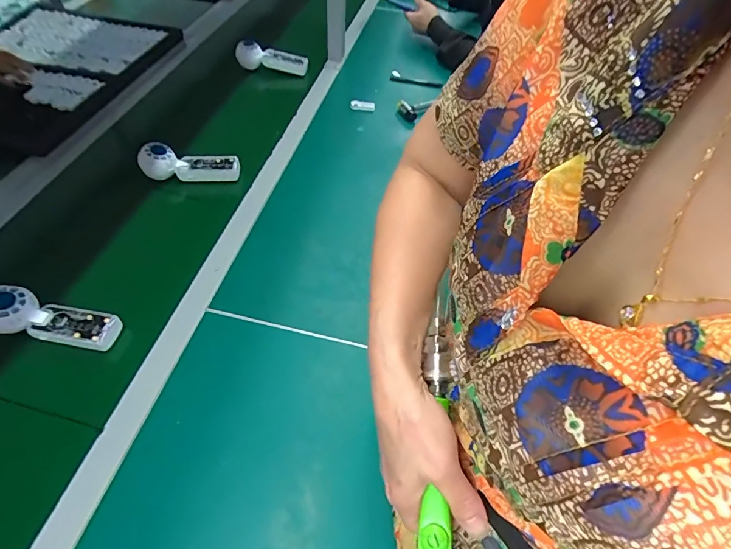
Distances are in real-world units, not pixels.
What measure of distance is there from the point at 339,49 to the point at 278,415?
3.145 ft

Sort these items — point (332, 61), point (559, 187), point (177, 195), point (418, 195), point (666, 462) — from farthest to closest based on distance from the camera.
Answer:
point (332, 61), point (177, 195), point (418, 195), point (559, 187), point (666, 462)

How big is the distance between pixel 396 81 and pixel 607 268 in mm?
993

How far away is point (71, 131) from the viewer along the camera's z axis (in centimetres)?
89.4

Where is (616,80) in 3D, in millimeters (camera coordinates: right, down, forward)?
(96, -74, 155)

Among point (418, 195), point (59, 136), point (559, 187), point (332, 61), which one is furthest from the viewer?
point (332, 61)

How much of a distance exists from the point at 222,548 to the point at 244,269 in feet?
1.23

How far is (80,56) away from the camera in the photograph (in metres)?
1.08

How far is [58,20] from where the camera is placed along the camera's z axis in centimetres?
120.9

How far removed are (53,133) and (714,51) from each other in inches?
43.77

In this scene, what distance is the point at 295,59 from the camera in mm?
1037

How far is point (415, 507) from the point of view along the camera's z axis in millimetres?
278

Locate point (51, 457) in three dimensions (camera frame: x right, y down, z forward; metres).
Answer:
(-0.386, 0.224, 0.498)

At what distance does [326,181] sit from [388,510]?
60.2cm

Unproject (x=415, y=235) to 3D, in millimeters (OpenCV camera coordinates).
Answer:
(41, -32, 335)

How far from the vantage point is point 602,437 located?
145 millimetres

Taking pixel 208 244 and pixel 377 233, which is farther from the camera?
pixel 208 244

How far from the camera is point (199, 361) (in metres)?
0.55

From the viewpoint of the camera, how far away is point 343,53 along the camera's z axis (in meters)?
1.10

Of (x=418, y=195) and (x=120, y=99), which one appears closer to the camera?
(x=418, y=195)

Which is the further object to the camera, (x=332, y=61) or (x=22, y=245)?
(x=332, y=61)

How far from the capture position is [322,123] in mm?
921

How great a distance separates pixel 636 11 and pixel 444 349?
23.2cm
